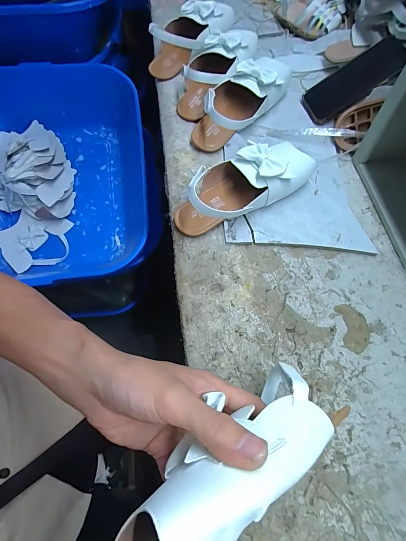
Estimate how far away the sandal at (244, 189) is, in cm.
40.8
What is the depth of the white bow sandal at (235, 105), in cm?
47.3
